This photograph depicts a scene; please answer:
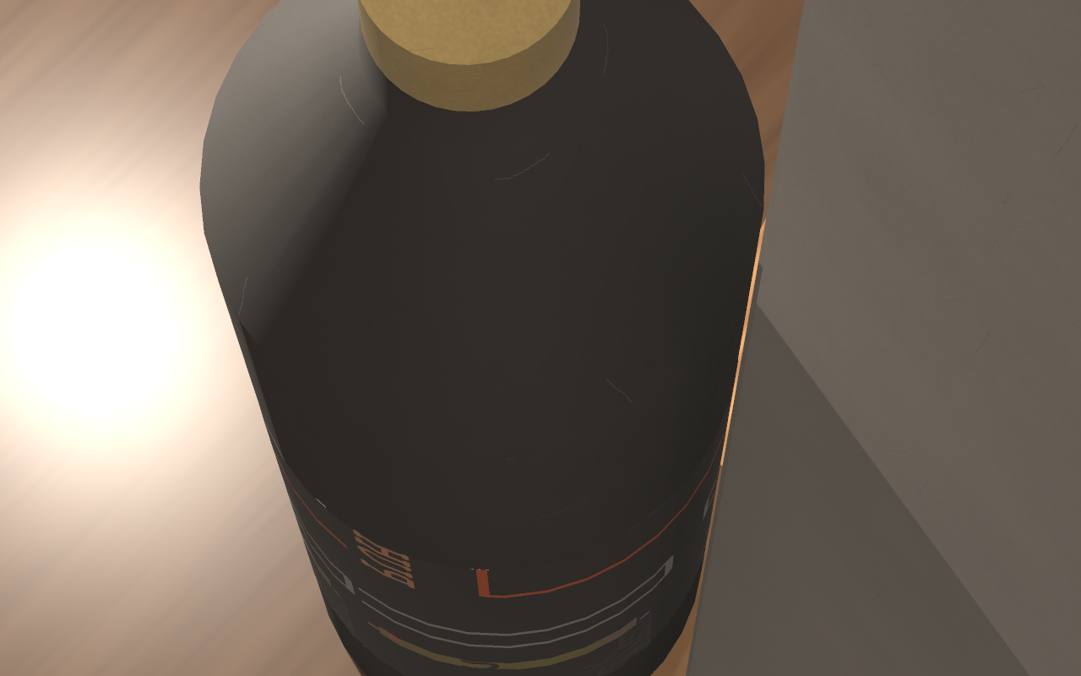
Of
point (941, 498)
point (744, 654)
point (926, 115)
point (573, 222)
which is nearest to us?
point (926, 115)

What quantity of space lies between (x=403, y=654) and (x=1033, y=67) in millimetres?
374

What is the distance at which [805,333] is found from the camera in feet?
1.270

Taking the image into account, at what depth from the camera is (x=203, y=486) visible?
70.4cm

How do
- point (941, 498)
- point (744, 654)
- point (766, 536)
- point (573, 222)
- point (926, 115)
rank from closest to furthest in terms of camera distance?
1. point (926, 115)
2. point (941, 498)
3. point (573, 222)
4. point (766, 536)
5. point (744, 654)

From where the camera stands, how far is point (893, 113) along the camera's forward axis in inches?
12.14

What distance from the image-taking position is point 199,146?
0.730 metres

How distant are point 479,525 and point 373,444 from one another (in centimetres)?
4.0

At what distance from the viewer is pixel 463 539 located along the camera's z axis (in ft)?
1.700

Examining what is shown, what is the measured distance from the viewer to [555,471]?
48.3 cm

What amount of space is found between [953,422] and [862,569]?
0.086 metres

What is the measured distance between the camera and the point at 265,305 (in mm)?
464

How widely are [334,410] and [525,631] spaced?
0.130 m

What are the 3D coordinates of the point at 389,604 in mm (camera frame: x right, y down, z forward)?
(-29, 51, 585)

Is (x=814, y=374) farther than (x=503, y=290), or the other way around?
(x=503, y=290)

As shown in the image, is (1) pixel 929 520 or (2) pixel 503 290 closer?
(1) pixel 929 520

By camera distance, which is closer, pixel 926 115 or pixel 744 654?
pixel 926 115

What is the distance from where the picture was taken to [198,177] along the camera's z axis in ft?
2.388

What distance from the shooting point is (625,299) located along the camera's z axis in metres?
0.452

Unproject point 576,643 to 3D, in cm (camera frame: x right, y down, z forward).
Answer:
(0.7, 6.0, 60.6)

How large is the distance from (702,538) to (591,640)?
3.4cm

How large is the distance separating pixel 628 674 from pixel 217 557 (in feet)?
0.333

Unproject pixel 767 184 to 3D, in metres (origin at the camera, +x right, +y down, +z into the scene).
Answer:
(0.054, -0.036, 0.726)
